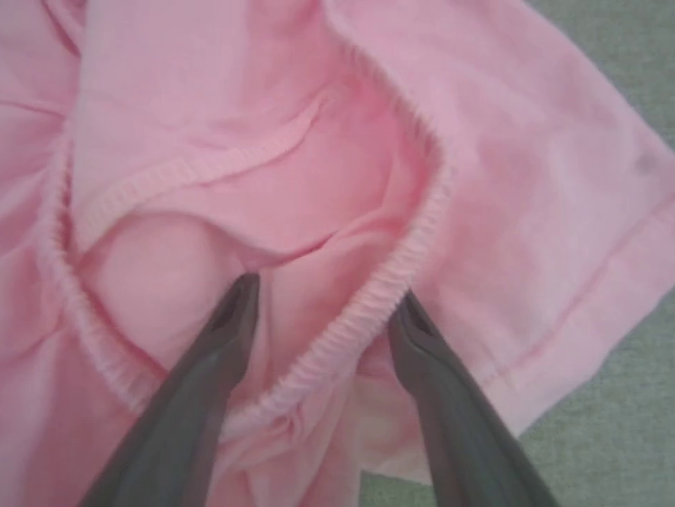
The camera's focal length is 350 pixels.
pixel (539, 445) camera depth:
11.8 centimetres
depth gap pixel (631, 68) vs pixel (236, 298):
2.9 centimetres
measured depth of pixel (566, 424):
11.9 centimetres
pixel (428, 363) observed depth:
7.8 centimetres
